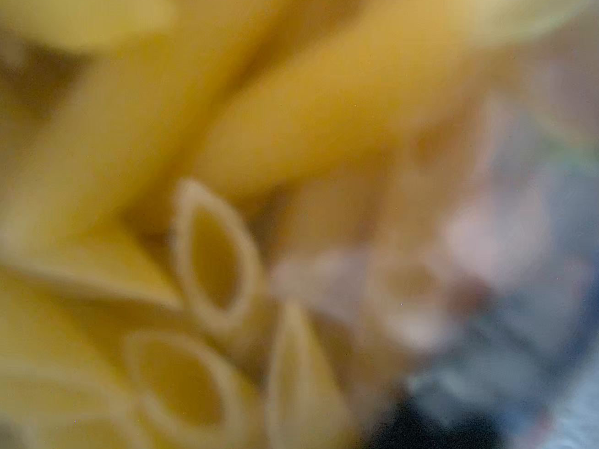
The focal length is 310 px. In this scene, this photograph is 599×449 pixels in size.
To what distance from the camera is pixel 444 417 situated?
0.073 meters

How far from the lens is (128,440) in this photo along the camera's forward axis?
0.165 feet

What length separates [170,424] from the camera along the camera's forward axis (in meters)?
0.050

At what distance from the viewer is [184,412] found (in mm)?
50

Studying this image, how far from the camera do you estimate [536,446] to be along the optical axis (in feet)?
0.326

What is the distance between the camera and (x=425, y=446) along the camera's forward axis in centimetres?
7.0

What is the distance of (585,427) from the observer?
0.099 m
